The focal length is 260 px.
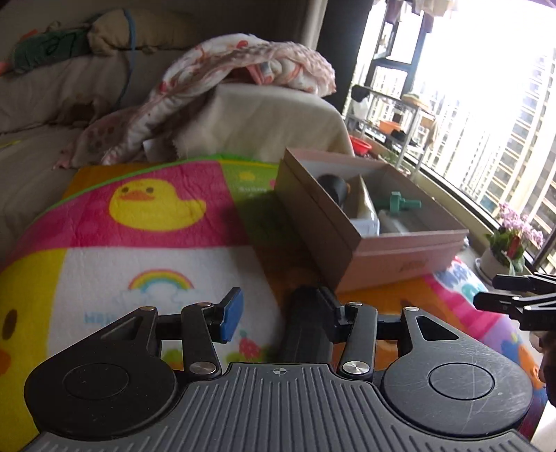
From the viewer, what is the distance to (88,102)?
0.60 metres

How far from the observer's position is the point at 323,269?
25.7 centimetres

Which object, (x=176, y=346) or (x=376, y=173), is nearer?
(x=176, y=346)

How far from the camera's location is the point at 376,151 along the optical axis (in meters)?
2.53

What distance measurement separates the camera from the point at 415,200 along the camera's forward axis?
0.36 m

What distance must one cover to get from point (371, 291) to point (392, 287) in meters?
0.03

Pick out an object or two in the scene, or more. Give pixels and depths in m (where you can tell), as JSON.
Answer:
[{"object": "potted flower", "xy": [511, 243]}, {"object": "play mat", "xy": [156, 209], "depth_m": 0.284}]

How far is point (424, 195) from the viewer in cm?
34.9

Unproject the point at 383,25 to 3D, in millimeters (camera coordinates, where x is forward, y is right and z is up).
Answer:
(2129, 1223, 2362)

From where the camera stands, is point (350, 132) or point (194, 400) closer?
point (194, 400)

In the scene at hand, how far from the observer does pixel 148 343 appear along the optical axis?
67mm

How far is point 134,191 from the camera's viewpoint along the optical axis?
0.985 ft

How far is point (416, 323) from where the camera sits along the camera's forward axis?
79mm

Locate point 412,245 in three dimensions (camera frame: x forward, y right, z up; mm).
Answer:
(240, 137, -17)

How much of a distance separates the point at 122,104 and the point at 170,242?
0.88 meters

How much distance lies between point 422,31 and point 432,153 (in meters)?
1.33

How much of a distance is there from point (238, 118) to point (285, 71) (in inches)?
5.69
